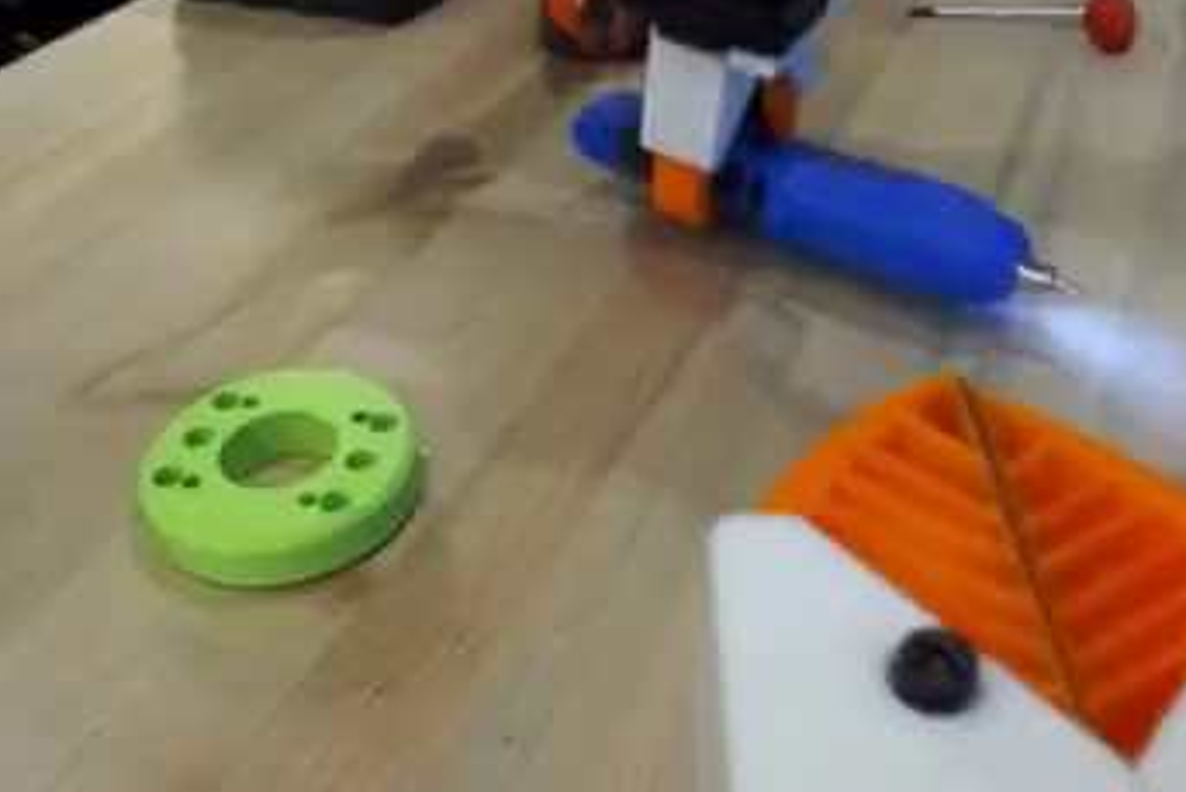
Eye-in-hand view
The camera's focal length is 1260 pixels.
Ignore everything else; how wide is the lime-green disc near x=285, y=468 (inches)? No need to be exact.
around 3 in

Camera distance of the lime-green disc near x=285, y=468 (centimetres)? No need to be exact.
around 42 cm

